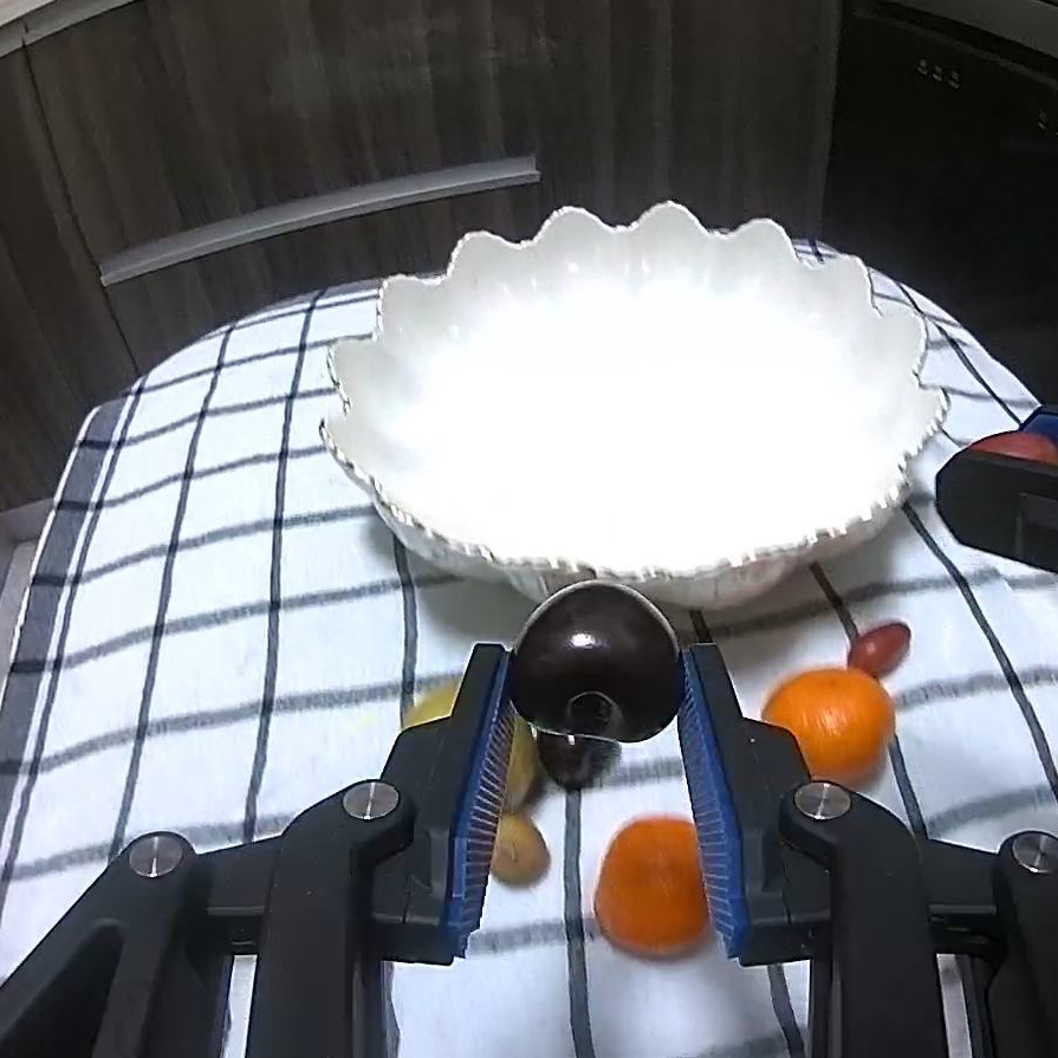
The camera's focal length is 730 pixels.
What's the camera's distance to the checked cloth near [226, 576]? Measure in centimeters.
Around 31.1 centimeters.
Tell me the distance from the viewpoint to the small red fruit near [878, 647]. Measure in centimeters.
Around 26.0 centimeters.
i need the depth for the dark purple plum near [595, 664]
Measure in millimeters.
Around 107 millimeters.
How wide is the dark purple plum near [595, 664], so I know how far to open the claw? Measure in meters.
Around 0.028 meters.
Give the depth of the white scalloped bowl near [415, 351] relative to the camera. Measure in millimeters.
Around 373 millimeters.
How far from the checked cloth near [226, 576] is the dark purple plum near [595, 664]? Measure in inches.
Around 10.6 inches.
